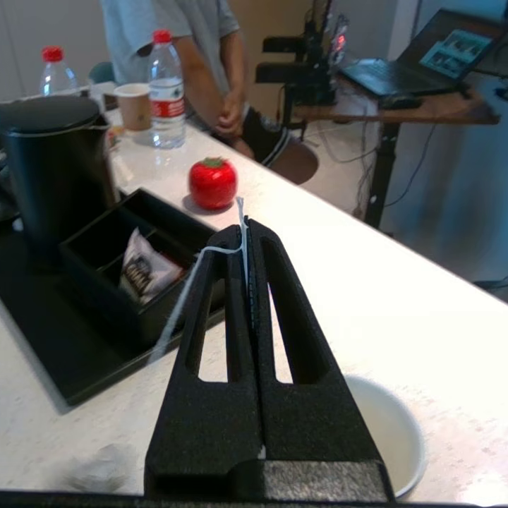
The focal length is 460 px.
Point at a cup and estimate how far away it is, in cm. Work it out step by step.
Pixel: (133, 92)
Endpoints: (131, 84), (134, 130)
Size in the image = √((134 − 131)² + (130 − 84)²) = 46 px
Actual size ≈ 8.8 cm
Distance = focal length × actual size / size in the image = 460 × 8.8 / 46 = 88.0 cm
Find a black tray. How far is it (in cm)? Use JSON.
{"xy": [86, 357], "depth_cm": 46.0}
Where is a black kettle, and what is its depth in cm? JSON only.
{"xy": [49, 128], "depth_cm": 47.8}
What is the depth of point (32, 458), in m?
0.376
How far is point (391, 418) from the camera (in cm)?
30.2
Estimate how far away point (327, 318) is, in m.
0.501
